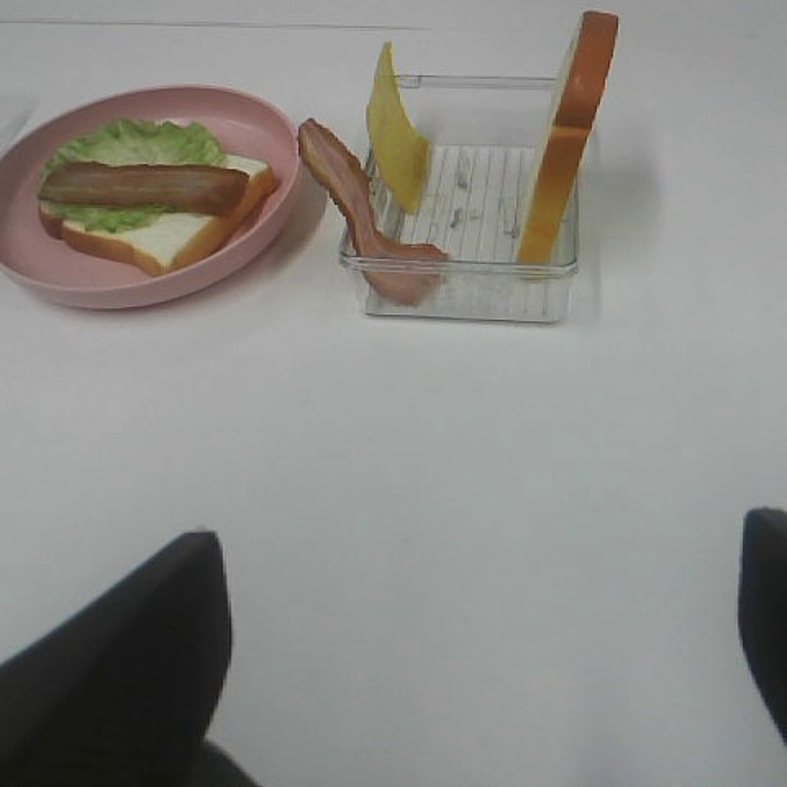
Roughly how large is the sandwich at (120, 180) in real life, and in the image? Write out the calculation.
Actual span ≈ 14.0 cm
Edges: (53, 157), (244, 222)
Span in the image = √((244 − 53)² + (222 − 157)²) = 202 px
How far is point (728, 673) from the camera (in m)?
0.344
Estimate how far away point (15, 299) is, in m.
0.503
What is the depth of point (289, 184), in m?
0.516
